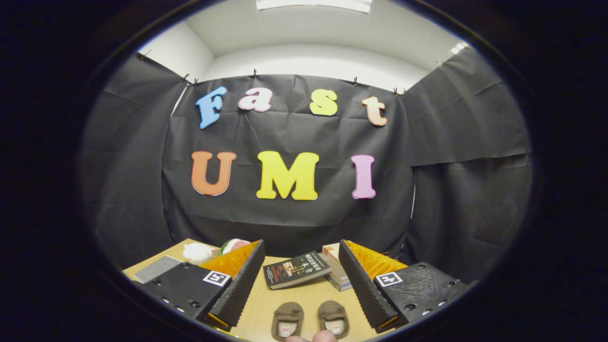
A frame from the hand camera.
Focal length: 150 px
| spatial distance the dark book seen at (295, 269) to the spot at (434, 187) (cm) | 95.2 |
| the spot at (427, 128) camera depth (cm) | 78.5 |
| camera proximity the dark book seen at (295, 269) vs the spot at (355, 167) | dark book seen at (295, 269) |
| more distant of the spot at (367, 133) / the spot at (233, 272) | spot at (367, 133) |
| the spot at (296, 280) z-depth (cm) | 42.4 |
| the spot at (434, 187) camera range (cm) | 72.6 |
